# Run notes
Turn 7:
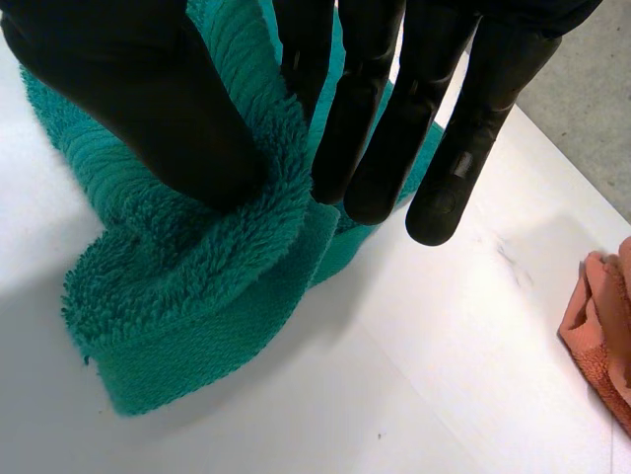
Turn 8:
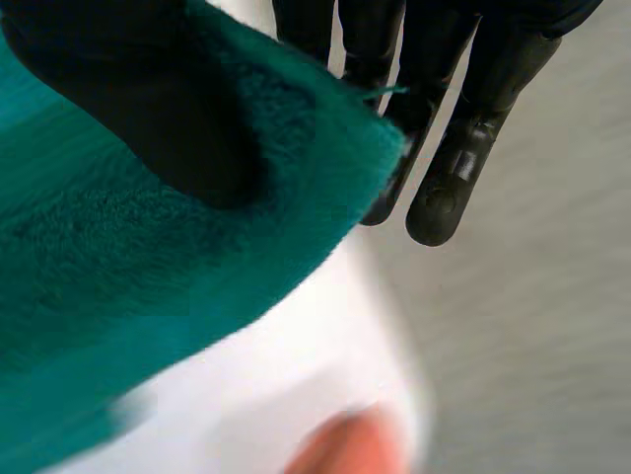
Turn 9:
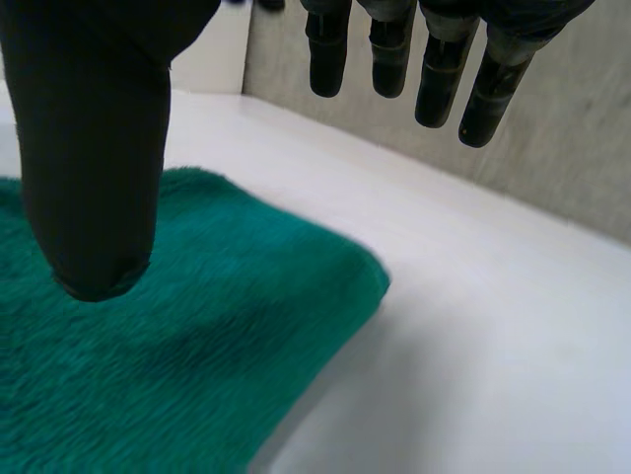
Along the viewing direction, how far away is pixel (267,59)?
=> about 0.851 metres
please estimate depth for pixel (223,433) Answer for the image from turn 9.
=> about 0.158 metres
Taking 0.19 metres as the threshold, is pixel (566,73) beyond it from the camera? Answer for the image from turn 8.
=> yes
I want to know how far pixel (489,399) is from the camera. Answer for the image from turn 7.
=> about 0.193 metres
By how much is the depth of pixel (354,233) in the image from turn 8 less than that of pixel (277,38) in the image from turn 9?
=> 0.206 metres
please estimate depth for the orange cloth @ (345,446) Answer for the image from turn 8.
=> about 0.342 metres
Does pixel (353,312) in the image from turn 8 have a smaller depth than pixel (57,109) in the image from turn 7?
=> no
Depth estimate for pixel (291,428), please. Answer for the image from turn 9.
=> about 0.172 metres
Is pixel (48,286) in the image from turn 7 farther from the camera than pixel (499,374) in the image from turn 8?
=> no
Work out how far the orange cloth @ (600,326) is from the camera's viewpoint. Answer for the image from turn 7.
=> about 0.257 metres
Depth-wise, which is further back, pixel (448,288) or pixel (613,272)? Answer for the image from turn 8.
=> pixel (448,288)
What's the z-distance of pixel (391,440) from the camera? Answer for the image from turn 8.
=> about 0.366 metres
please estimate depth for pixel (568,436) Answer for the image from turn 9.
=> about 0.199 metres
